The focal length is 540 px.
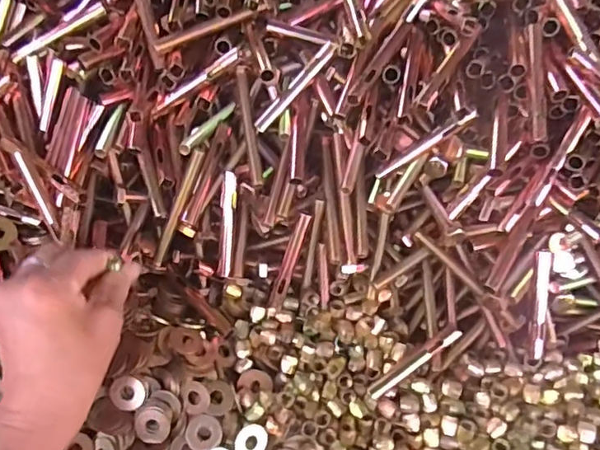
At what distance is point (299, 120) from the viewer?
0.418 m

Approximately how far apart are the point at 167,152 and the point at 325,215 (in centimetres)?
13.4

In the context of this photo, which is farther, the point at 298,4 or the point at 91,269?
the point at 298,4

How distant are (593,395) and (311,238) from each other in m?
0.236

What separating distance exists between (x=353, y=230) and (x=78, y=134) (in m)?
0.220

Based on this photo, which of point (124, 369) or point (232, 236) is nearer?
point (124, 369)

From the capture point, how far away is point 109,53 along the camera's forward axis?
417 millimetres

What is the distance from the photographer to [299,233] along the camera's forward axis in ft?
1.350

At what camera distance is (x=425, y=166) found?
16.76 inches

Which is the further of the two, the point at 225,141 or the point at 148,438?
the point at 225,141

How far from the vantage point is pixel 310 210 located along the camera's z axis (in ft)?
1.365

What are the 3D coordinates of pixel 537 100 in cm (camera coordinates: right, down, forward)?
(17.0, -8.9, 40.1)

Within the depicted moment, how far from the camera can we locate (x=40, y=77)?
1.382 feet

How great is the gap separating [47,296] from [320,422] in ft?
0.703

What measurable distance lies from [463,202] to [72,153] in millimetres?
300

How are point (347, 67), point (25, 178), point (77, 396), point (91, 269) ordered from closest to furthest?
point (77, 396), point (91, 269), point (25, 178), point (347, 67)

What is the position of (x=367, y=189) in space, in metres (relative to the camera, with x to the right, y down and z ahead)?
(0.052, -0.027, 0.425)

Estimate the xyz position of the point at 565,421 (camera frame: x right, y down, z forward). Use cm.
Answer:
(18.9, 14.0, 38.8)

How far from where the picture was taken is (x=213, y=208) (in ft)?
1.447

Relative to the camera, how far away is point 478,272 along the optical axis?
444mm

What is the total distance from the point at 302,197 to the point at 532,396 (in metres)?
0.224

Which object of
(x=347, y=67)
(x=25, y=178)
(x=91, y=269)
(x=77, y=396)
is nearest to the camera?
(x=77, y=396)

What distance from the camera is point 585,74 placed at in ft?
1.323
